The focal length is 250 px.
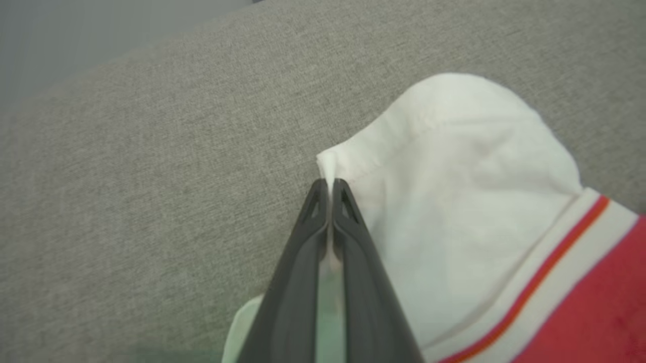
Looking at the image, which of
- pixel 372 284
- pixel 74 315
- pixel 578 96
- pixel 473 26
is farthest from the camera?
pixel 473 26

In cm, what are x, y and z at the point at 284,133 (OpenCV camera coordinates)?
(-1.8, -1.9, 11.7)

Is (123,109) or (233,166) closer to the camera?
(233,166)

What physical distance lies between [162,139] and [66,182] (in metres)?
0.05

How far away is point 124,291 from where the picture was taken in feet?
0.32

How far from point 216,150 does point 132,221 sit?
1.86 inches

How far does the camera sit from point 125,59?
148mm

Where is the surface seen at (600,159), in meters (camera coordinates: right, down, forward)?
(0.121, -0.006, 0.102)

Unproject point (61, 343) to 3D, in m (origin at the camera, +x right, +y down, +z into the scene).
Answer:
(-0.104, 0.068, 0.091)

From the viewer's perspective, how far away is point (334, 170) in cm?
10.9

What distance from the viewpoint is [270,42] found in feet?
0.47

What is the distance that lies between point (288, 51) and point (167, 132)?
0.08m

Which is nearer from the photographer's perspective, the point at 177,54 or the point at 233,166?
the point at 233,166

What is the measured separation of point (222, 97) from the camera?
5.08 inches

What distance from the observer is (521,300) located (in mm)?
90

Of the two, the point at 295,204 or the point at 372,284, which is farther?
the point at 295,204

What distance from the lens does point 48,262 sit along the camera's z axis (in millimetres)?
102

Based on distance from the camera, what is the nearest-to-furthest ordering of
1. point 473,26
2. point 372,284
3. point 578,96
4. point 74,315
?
1. point 372,284
2. point 74,315
3. point 578,96
4. point 473,26

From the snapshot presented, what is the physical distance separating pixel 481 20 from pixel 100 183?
0.22m

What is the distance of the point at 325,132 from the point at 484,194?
73 millimetres

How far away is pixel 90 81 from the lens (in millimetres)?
145

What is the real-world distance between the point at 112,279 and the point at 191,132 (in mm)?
72

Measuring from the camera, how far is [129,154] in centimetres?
12.0
